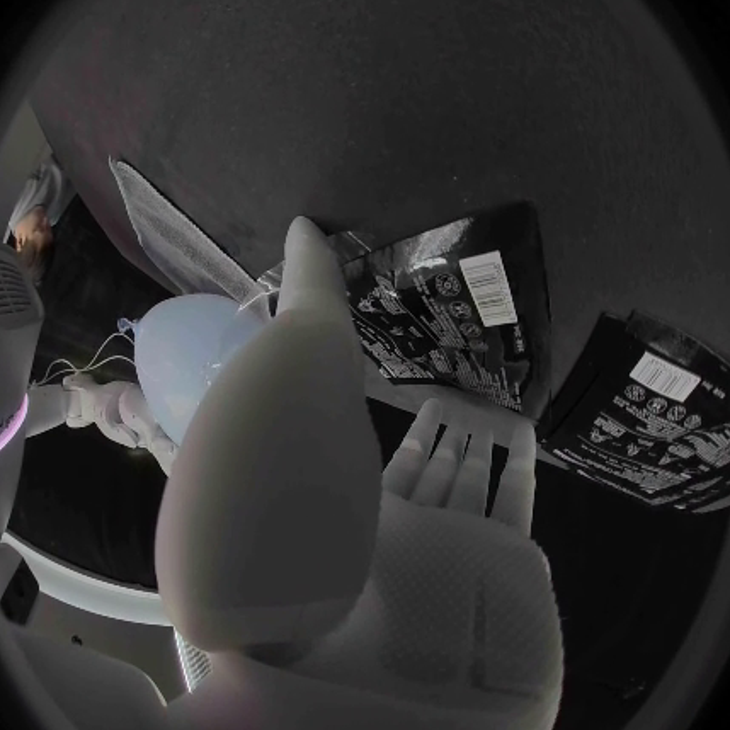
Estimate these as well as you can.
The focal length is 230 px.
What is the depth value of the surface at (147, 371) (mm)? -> 184 millimeters
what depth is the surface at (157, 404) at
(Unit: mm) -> 191 millimeters
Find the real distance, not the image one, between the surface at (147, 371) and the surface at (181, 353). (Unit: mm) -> 53 millimeters
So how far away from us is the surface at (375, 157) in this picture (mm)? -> 67 millimeters
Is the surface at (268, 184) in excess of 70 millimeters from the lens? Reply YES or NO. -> YES
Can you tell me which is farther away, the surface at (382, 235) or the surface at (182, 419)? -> the surface at (182, 419)
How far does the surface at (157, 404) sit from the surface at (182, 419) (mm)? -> 38 millimeters
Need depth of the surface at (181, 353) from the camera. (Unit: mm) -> 191 millimeters
